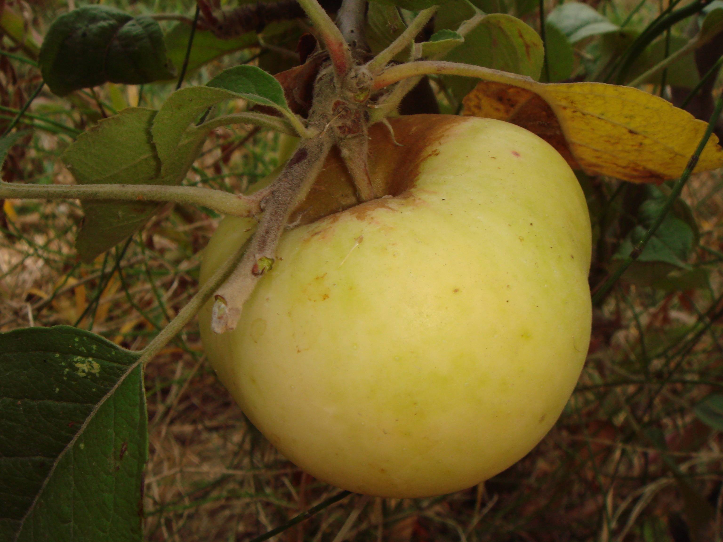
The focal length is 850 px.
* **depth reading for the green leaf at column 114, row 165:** 204 mm
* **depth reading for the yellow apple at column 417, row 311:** 165 mm
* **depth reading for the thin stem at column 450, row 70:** 183 mm
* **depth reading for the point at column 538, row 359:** 171 mm
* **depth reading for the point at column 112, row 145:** 200 mm
